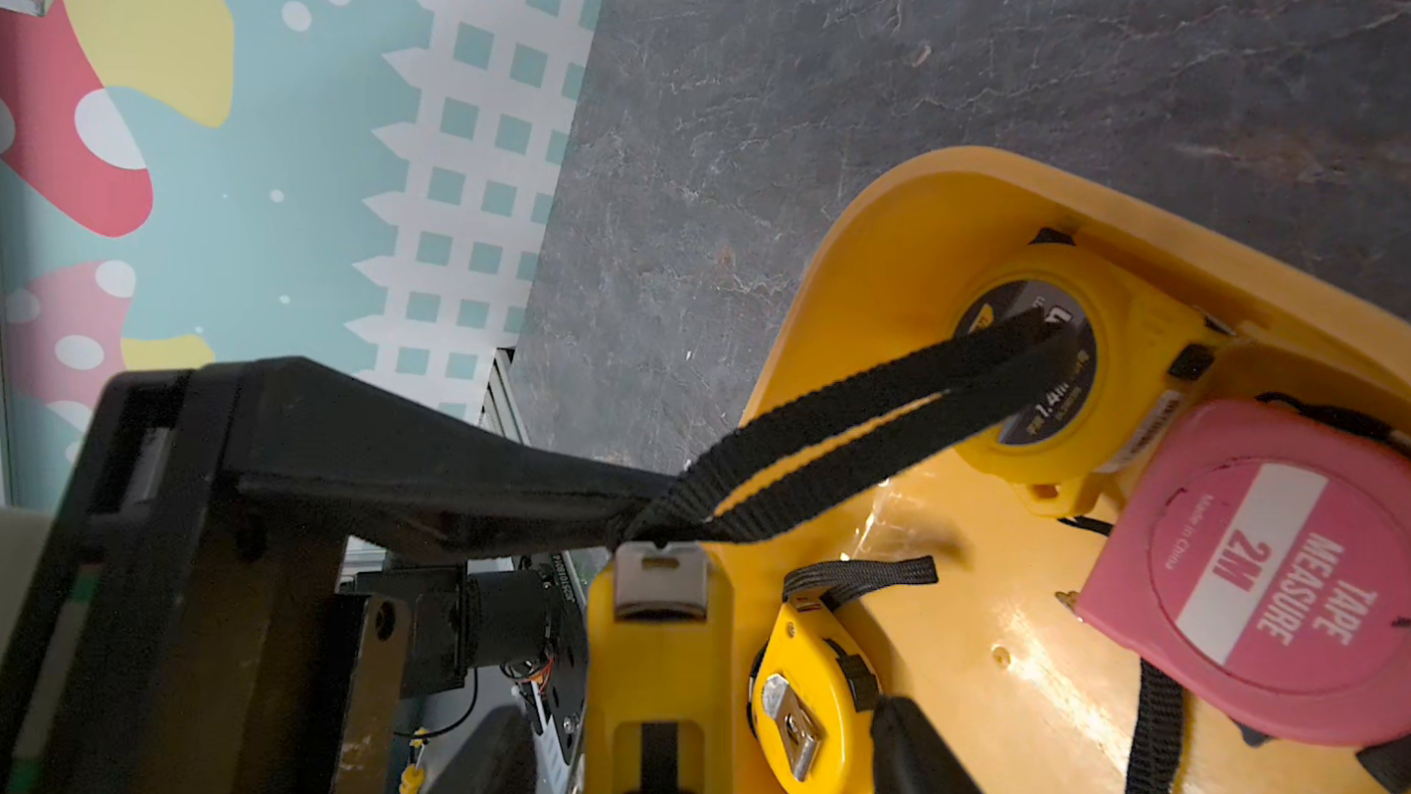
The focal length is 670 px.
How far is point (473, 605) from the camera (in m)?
0.46
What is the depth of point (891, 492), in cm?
24.6
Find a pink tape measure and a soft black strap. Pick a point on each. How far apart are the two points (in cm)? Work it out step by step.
Pink tape measure: at (1297, 576), depth ≈ 13.1 cm
Soft black strap: at (845, 580), depth ≈ 23.7 cm
Difference in the image plane ≈ 7.2 cm
Depth difference = 23.7 - 13.1 = 10.6 cm
Total distance = √(difference in the image plane² + depth difference²) = √(7.2² + 10.6²) = 12.8 cm
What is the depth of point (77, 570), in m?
0.10
